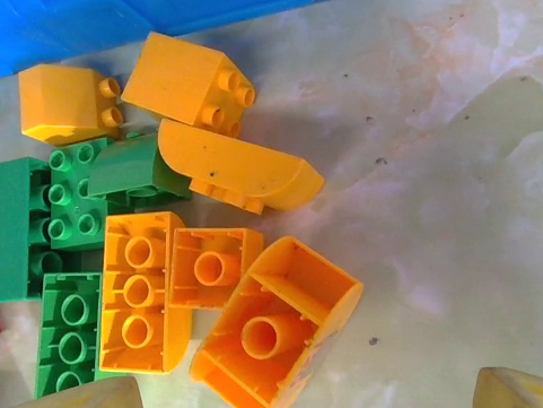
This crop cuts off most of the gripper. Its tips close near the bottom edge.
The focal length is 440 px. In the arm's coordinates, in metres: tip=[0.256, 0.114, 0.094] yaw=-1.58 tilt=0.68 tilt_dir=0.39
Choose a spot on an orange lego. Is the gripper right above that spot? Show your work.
Orange lego: pixel (291, 302)
Where the gripper would land: (371, 350)
Gap right in the image: about -0.017 m
Gap up in the image: about 0.020 m
Image right, in the arm's axes = (cos(yaw), sin(yaw)) = (cos(-1.58), sin(-1.58)) = (-0.009, -1.000)
Image up, in the arm's axes = (-sin(yaw), cos(yaw)) = (1.000, -0.009)
Move = gap right * image right + gap up * image up = -0.017 * (-0.009, -1.000) + 0.020 * (1.000, -0.009) = (0.020, 0.017) m
Target = tip + move = (0.256, 0.114) + (0.020, 0.017) = (0.276, 0.131) m
Distance to move = sqrt(0.020^2 + 0.017^2) = 0.026 m
Lined up (within 0.02 m)? 0.026 >= 0.02, so no
